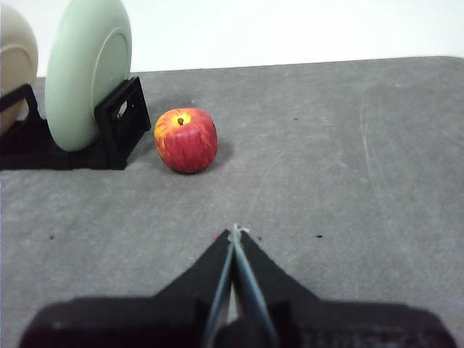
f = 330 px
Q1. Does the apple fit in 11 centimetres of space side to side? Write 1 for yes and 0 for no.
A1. 1

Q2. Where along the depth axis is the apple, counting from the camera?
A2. 34.7 centimetres

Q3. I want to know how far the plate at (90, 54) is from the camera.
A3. 32.7 centimetres

